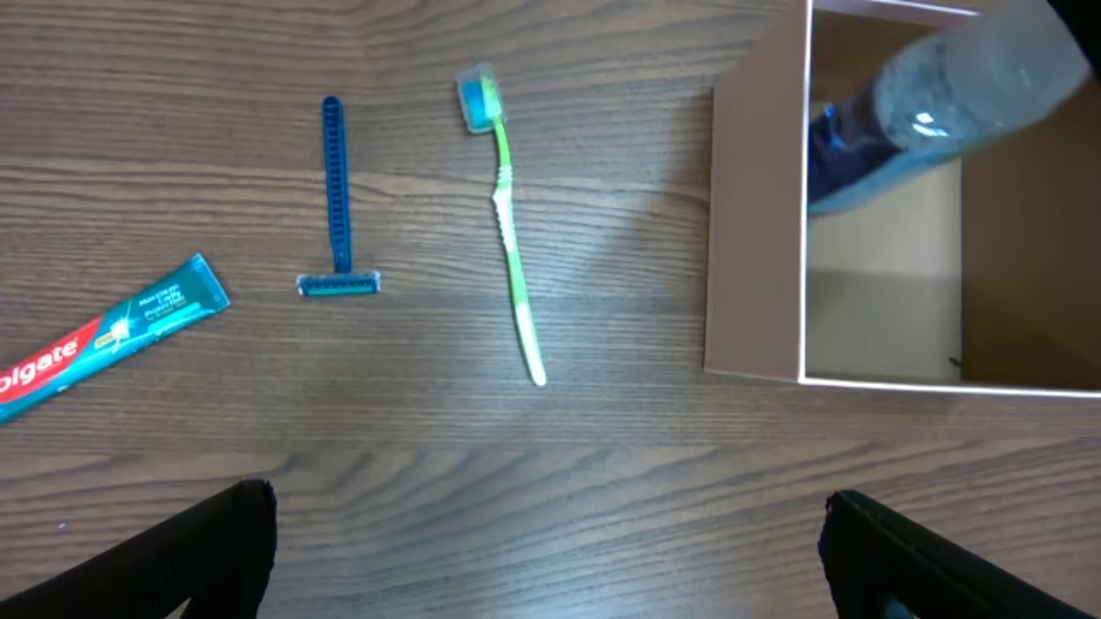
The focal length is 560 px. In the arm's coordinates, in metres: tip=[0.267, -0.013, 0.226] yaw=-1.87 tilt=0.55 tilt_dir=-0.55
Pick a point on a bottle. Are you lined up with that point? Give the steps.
Bottle: pixel (981, 78)
Going straight down, the gripper lands at: (487, 396)
Error right in the image ≈ 0.196 m
Error up in the image ≈ 0.143 m
Image right, in the arm's axes = (cos(yaw), sin(yaw)) = (cos(-1.87), sin(-1.87)) = (-0.295, -0.956)
Image up, in the arm's axes = (-sin(yaw), cos(yaw)) = (0.956, -0.295)
Move = error right × image right + error up × image up = 0.196 × (-0.295, -0.956) + 0.143 × (0.956, -0.295) = (0.079, -0.230) m
Goal = tip + move = (0.267, -0.013) + (0.079, -0.230) = (0.346, -0.243) m
Distance to move = √(0.079² + (-0.230)²) = 0.243 m
Lined up (within 0.02 m)? 0.243 ≥ 0.02, so no
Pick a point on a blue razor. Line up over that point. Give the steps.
Blue razor: pixel (338, 284)
Going straight down, the gripper lands at: (487, 396)
Error right in the image ≈ -0.083 m
Error up in the image ≈ 0.062 m
Image right, in the arm's axes = (cos(yaw), sin(yaw)) = (cos(-1.87), sin(-1.87)) = (-0.295, -0.956)
Image up, in the arm's axes = (-sin(yaw), cos(yaw)) = (0.956, -0.295)
Move = error right × image right + error up × image up = -0.083 × (-0.295, -0.956) + 0.062 × (0.956, -0.295) = (0.084, 0.061) m
Goal = tip + move = (0.267, -0.013) + (0.084, 0.061) = (0.351, 0.048) m
Distance to move = √(0.084² + 0.061²) = 0.104 m
Lined up before the move (within 0.02 m)? 0.104 ≥ 0.02, so no
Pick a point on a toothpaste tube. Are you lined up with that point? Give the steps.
Toothpaste tube: pixel (184, 298)
Going straight down, the gripper lands at: (487, 396)
Error right in the image ≈ -0.163 m
Error up in the image ≈ 0.052 m
Image right, in the arm's axes = (cos(yaw), sin(yaw)) = (cos(-1.87), sin(-1.87)) = (-0.295, -0.956)
Image up, in the arm's axes = (-sin(yaw), cos(yaw)) = (0.956, -0.295)
Move = error right × image right + error up × image up = -0.163 × (-0.295, -0.956) + 0.052 × (0.956, -0.295) = (0.098, 0.140) m
Goal = tip + move = (0.267, -0.013) + (0.098, 0.140) = (0.365, 0.127) m
Distance to move = √(0.098² + 0.140²) = 0.171 m
Lined up (within 0.02 m)? 0.171 ≥ 0.02, so no
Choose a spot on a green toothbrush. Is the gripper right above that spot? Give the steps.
Green toothbrush: pixel (479, 95)
Going straight down, the gripper lands at: (487, 396)
Error right in the image ≈ -0.009 m
Error up in the image ≈ 0.175 m
Image right, in the arm's axes = (cos(yaw), sin(yaw)) = (cos(-1.87), sin(-1.87)) = (-0.295, -0.956)
Image up, in the arm's axes = (-sin(yaw), cos(yaw)) = (0.956, -0.295)
Move = error right × image right + error up × image up = -0.009 × (-0.295, -0.956) + 0.175 × (0.956, -0.295) = (0.170, -0.043) m
Goal = tip + move = (0.267, -0.013) + (0.170, -0.043) = (0.437, -0.056) m
Distance to move = √(0.170² + (-0.043)²) = 0.175 m
Lined up (within 0.02 m)? 0.175 ≥ 0.02, so no
